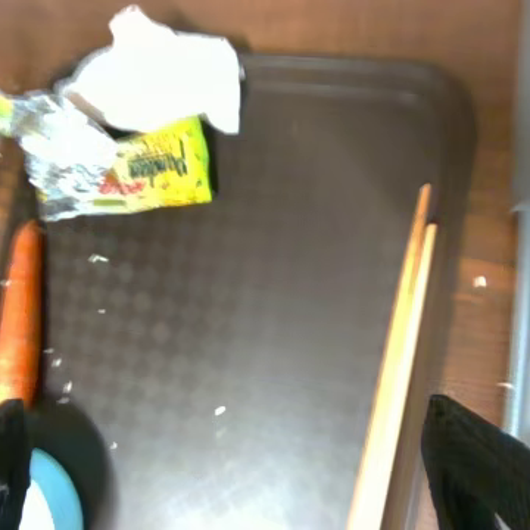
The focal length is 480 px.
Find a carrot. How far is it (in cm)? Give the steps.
Pixel: (15, 361)
Endpoints: (0, 312), (41, 318)
Apparent span = √((41 - 0)² + (318 - 312)²) = 41 px
True span ≈ 2.7 cm
Distance = focal length · true span / apparent span = 480 · 2.7 / 41 = 31.6 cm
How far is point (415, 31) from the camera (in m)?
0.297
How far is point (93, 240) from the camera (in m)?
0.339
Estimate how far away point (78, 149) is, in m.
0.328
